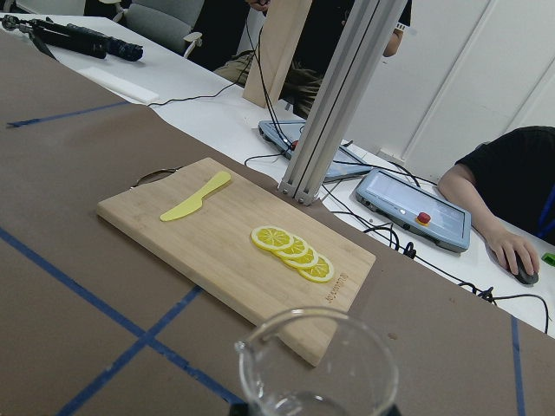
<question>Depth of point (47, 276) from the viewer? I need it in mm.</question>
<answer>413</answer>
<question>Camera-to-point (257, 214) range? I need it in mm.</question>
<answer>600</answer>
<question>Let me know the depth of point (225, 261). I need it in mm.</question>
<answer>495</answer>
<question>From the viewpoint of this shot, is point (349, 23) under 300 mm away?</question>
<answer>No</answer>
<question>From this vantage point, how far off is point (496, 120)? I need it in mm.</question>
<answer>2244</answer>
